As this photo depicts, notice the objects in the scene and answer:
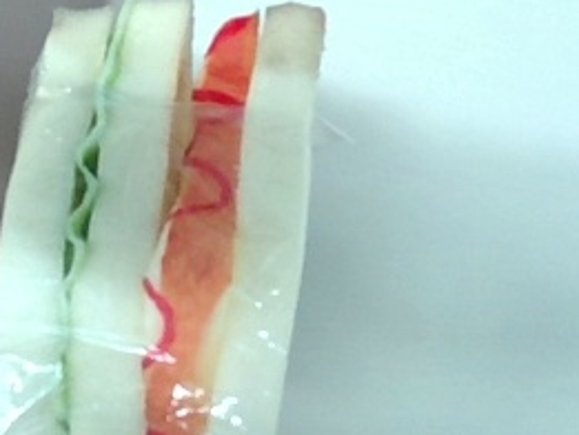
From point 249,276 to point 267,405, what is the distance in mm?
18

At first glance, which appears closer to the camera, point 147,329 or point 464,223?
point 147,329

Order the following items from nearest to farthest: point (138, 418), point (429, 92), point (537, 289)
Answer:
point (138, 418) → point (429, 92) → point (537, 289)

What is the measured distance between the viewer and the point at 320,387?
0.323 metres

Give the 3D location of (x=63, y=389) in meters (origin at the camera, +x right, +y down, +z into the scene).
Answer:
(-0.031, 0.024, 0.117)

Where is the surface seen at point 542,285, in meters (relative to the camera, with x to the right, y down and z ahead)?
(0.090, 0.024, 0.320)

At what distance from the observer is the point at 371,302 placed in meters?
0.315

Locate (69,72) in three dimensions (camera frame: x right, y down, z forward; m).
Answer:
(-0.034, -0.022, 0.130)

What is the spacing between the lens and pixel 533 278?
1.047ft

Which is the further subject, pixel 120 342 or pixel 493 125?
pixel 493 125

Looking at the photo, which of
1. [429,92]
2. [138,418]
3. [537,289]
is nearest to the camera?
[138,418]

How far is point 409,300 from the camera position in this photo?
317mm

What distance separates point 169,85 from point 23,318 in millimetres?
40

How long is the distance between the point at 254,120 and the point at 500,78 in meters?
0.187

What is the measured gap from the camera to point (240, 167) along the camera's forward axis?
125mm

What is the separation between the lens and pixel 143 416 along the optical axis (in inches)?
4.59

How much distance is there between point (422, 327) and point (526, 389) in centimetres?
4.9

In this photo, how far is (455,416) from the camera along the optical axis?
0.333 m

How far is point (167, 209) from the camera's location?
12.4 cm

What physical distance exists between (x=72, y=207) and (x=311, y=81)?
0.131 feet

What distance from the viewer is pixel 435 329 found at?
32.1 centimetres

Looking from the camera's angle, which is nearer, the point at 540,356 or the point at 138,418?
the point at 138,418

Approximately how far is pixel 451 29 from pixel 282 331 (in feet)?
0.633
